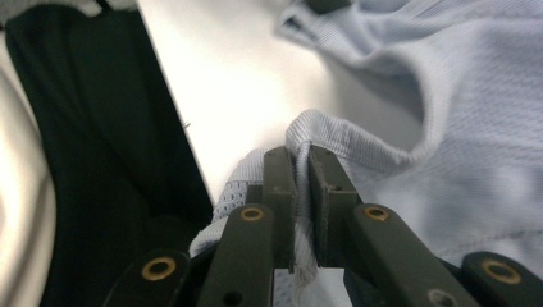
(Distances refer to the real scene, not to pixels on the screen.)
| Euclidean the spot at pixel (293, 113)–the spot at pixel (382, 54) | 2.0 inches |
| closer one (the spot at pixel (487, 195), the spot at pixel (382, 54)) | The spot at pixel (487, 195) |
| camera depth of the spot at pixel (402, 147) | 4.7 inches |
